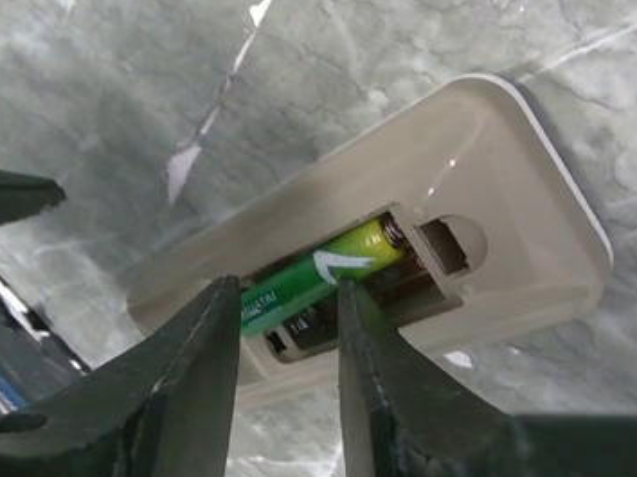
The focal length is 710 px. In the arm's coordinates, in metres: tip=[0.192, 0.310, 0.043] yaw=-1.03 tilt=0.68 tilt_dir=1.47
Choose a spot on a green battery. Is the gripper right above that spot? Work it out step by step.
Green battery: pixel (367, 247)
Going straight down, the gripper lands at: (295, 289)
Gap right in the image ≈ 0.014 m
Gap up in the image ≈ 0.012 m
Image right, in the arm's axes = (cos(yaw), sin(yaw)) = (cos(-1.03), sin(-1.03)) = (0.515, -0.857)
Image up, in the arm's axes = (-sin(yaw), cos(yaw)) = (0.857, 0.515)
Move = gap right × image right + gap up × image up = 0.014 × (0.515, -0.857) + 0.012 × (0.857, 0.515) = (0.017, -0.006) m
Target = tip + move = (0.192, 0.310) + (0.017, -0.006) = (0.209, 0.304) m
Distance to move = √(0.017² + (-0.006)²) = 0.018 m
Lined up (within 0.02 m)? 0.018 < 0.02, so yes
